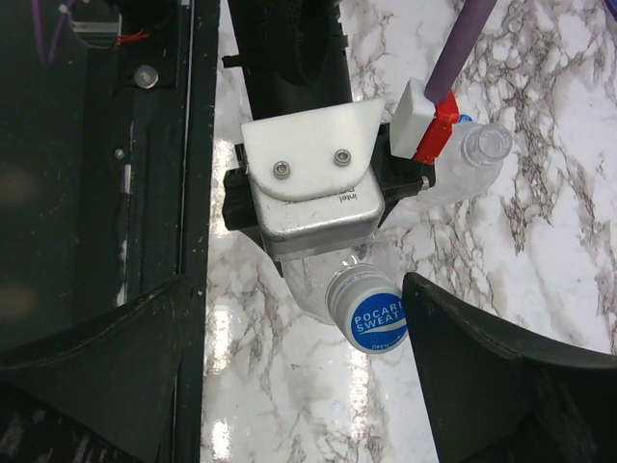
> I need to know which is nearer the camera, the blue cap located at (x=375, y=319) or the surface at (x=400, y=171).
surface at (x=400, y=171)
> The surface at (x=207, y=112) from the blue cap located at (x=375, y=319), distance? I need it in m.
0.406
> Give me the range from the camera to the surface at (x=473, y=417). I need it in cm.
8.5
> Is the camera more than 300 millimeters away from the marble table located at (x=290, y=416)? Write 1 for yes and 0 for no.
1
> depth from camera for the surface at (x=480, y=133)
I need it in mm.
258
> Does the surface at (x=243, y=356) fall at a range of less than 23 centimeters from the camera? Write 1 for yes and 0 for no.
0
